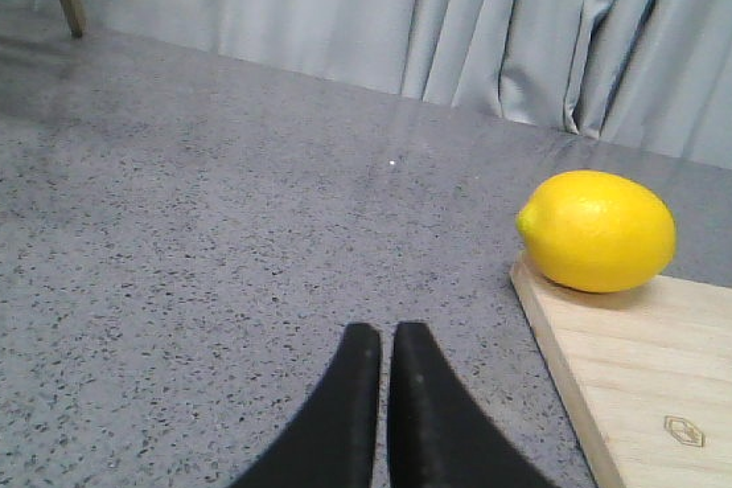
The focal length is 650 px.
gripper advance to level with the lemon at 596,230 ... 7.8 in
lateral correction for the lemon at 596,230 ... right
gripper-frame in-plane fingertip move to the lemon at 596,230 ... 4.2 in to the right; 2.5 in down
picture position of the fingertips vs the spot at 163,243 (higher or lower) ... lower
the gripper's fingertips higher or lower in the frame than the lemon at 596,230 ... lower
